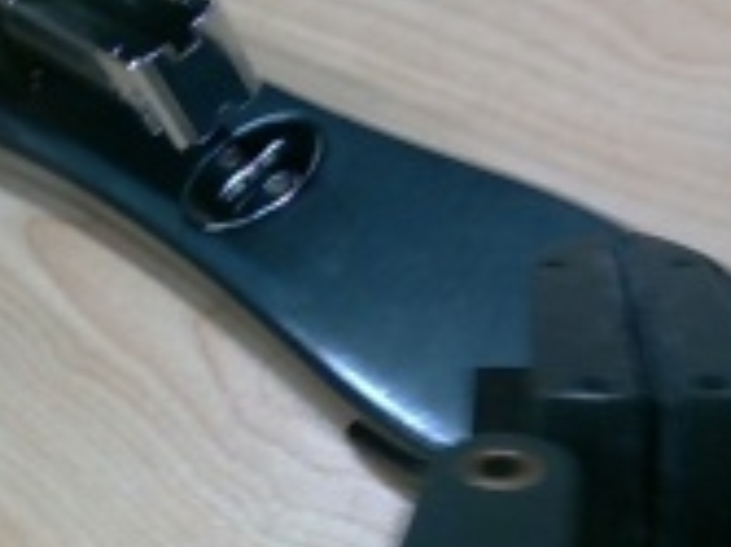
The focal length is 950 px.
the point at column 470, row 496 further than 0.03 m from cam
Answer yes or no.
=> yes
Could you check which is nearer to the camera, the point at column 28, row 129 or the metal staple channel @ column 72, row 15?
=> the metal staple channel @ column 72, row 15
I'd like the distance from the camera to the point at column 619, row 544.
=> 0.070 m
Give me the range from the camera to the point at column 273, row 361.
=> 0.168 m
